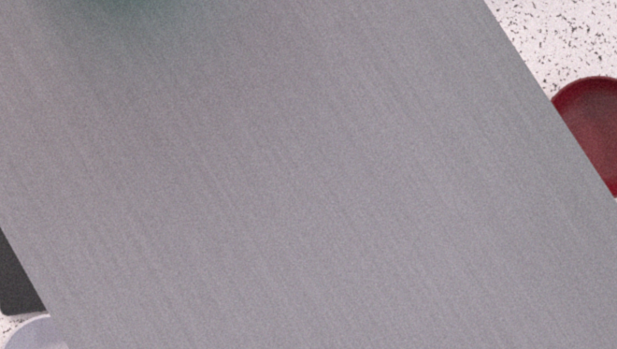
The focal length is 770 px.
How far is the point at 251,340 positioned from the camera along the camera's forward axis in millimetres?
255

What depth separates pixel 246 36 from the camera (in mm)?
268

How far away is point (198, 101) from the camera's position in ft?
0.867

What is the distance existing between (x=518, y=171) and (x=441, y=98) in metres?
0.036

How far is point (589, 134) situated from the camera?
2.904ft

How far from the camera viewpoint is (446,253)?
26.2 cm

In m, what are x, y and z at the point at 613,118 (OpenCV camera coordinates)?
(0.347, -0.064, 0.887)

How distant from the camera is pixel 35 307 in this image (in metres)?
0.820

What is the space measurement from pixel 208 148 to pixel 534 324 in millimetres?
125

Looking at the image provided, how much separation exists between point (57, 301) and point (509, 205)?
0.156 meters

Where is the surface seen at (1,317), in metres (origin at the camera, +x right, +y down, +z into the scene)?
(-0.334, 0.156, 0.825)

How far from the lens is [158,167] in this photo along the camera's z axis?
0.260 metres

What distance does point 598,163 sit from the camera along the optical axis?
0.881m

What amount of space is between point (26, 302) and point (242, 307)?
2.094ft

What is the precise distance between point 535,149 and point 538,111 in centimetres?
1.3

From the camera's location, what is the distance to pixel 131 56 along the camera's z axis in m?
0.265

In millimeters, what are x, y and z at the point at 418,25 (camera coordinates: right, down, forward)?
(39, -52, 272)
